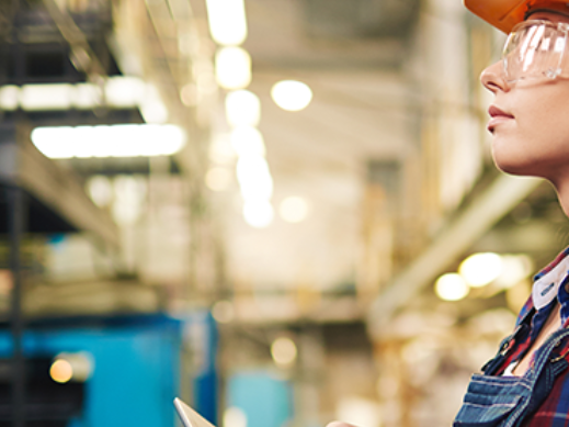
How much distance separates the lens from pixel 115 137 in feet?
26.7

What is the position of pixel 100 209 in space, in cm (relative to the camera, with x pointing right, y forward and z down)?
(-111, 559, -3)

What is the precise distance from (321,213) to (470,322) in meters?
6.74

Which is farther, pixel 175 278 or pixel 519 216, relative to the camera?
pixel 175 278

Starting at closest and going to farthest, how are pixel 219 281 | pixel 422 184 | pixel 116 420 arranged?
pixel 116 420 < pixel 219 281 < pixel 422 184

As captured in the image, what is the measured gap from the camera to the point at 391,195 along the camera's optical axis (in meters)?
27.1

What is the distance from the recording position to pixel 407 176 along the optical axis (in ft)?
79.8

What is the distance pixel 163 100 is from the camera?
801cm

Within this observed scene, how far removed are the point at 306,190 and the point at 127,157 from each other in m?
21.4

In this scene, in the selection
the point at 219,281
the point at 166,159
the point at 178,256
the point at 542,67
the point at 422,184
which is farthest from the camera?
the point at 422,184

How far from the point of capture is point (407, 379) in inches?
689

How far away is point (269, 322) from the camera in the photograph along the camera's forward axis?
96.1ft

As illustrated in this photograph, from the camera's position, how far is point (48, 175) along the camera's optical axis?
4.20m

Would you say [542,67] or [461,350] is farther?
[461,350]

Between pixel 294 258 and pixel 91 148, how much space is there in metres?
25.4

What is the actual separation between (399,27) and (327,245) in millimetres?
13635

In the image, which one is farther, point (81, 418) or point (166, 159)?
point (166, 159)

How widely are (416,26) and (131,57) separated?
1308cm

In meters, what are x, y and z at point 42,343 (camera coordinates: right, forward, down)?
(-1.06, 4.08, 0.57)

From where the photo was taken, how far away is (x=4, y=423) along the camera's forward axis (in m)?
4.22

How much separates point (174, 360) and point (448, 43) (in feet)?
40.7

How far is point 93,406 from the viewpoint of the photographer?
4131 millimetres

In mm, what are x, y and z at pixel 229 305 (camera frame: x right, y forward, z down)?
(-1056, 17856, 1784)
